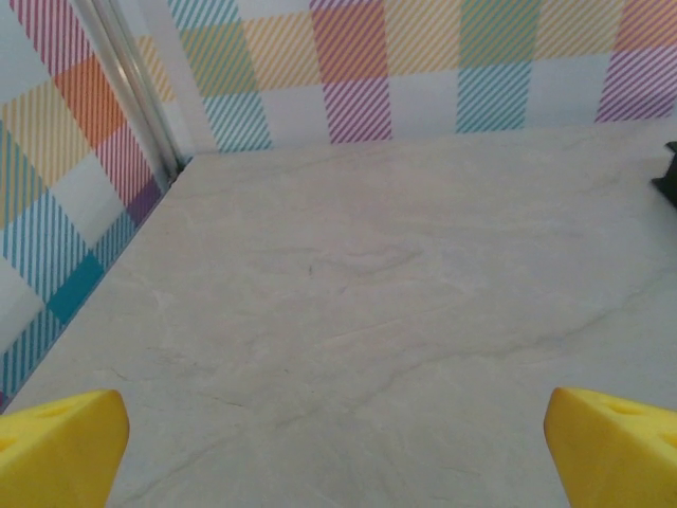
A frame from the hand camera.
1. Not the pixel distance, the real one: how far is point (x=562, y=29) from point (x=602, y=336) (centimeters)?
around 37.3 cm
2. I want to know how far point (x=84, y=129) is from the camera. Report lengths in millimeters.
around 494 mm
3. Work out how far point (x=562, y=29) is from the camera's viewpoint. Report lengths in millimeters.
around 474 mm
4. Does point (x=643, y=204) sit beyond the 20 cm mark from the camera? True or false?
true
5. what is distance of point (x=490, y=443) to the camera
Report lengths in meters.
around 0.250 m
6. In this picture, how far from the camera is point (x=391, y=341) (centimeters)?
around 31.7 cm
